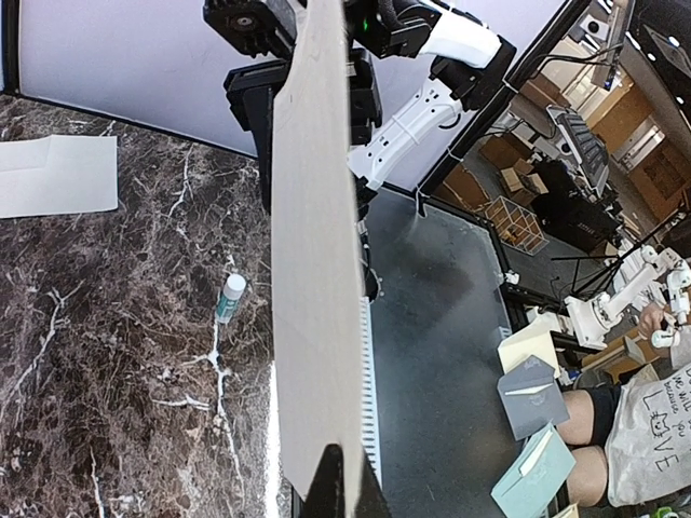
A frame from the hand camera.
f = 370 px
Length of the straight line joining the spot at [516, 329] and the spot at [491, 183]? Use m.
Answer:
Roughly 2.675m in a straight line.
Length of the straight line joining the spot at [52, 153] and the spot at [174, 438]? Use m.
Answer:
Roughly 0.511m in a straight line.
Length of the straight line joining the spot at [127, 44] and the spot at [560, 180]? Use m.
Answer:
Roughly 3.591m in a straight line.
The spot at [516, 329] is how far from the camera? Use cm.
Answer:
I'd estimate 76.8cm.
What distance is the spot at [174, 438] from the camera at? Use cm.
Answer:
It's about 36.8cm away.
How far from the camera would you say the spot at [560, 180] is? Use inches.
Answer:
120.2in or so.
